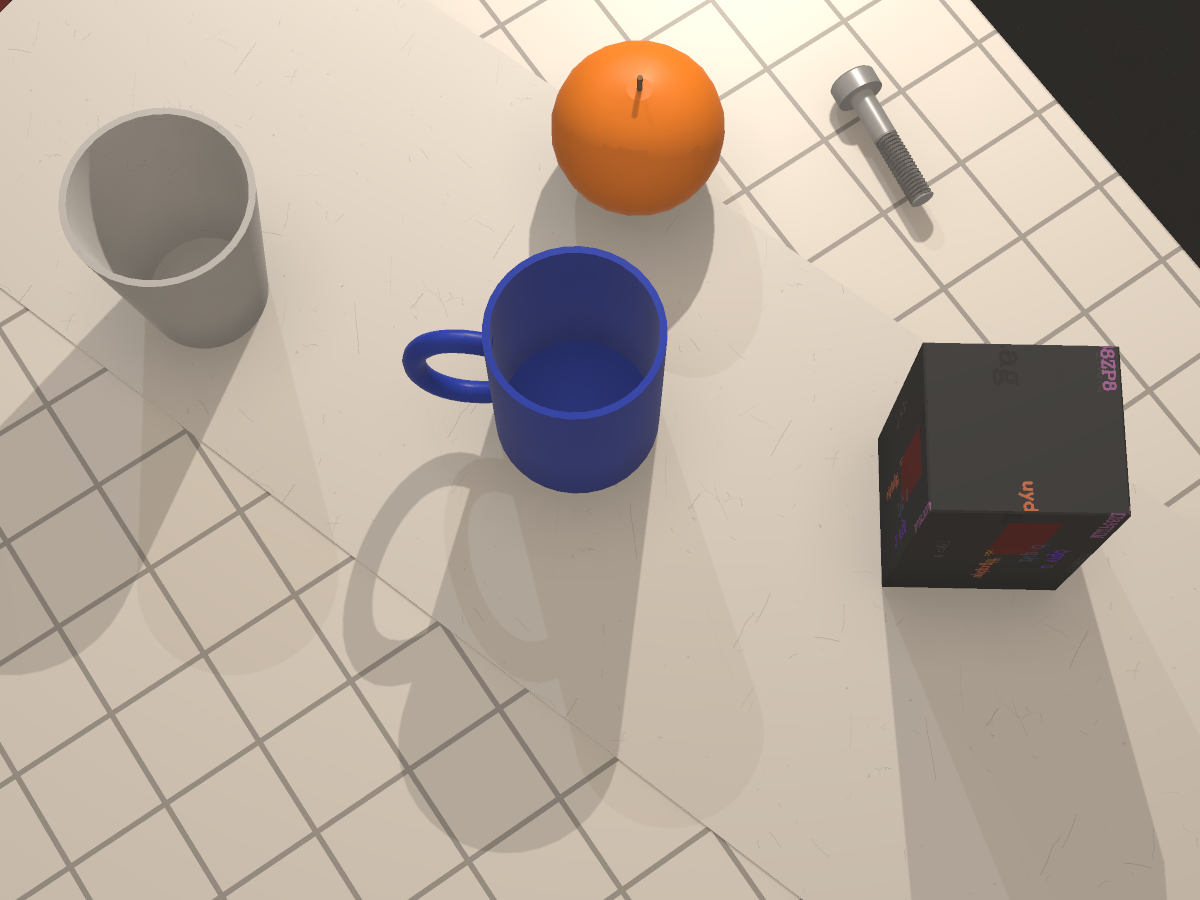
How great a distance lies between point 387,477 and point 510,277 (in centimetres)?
13.1

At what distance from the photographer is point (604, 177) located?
813mm

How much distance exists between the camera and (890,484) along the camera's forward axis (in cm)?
79.1

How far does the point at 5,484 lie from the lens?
82.5 centimetres

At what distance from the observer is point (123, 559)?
815 millimetres

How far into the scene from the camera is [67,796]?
783 millimetres

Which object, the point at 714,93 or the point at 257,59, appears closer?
the point at 714,93

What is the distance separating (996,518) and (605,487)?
19.3 cm

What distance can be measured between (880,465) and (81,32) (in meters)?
0.44

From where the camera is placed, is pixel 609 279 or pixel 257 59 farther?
pixel 257 59

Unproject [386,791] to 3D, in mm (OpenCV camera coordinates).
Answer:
(-91, 146, 784)

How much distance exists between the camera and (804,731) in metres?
0.79

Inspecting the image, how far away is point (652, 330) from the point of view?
768mm

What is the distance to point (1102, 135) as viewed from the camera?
1.14 m

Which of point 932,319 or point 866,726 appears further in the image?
point 932,319

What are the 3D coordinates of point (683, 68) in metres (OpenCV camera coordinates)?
(0.037, -0.169, 0.814)

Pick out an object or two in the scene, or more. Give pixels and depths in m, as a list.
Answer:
- bolt (880,129): 0.861 m
- mug (564,361): 0.839 m

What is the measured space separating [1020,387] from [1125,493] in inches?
2.22
